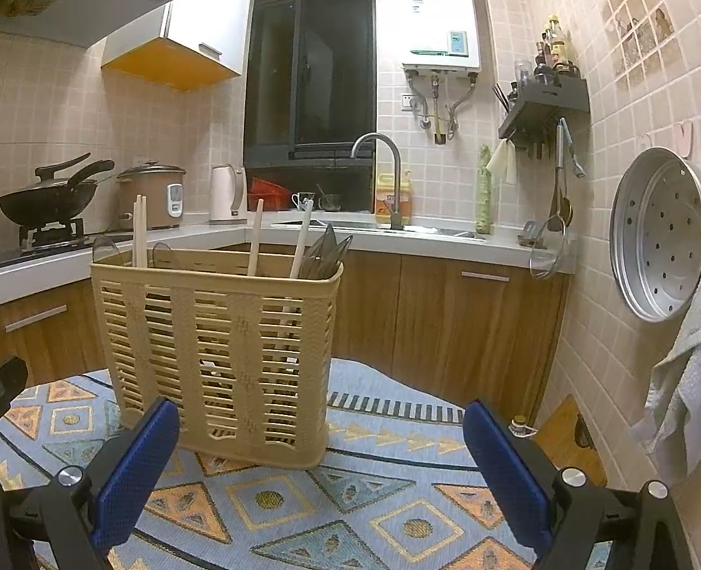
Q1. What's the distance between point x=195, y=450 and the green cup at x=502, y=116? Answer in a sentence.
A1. I can't answer that: there isn't a green cup in the photo.

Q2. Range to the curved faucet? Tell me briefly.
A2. About 138.5 cm.

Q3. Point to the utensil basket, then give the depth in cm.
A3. x=217, y=359, 21.7 cm

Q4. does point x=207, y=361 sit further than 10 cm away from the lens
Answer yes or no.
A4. yes

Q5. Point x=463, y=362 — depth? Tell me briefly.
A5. 104.5 cm, roughly.

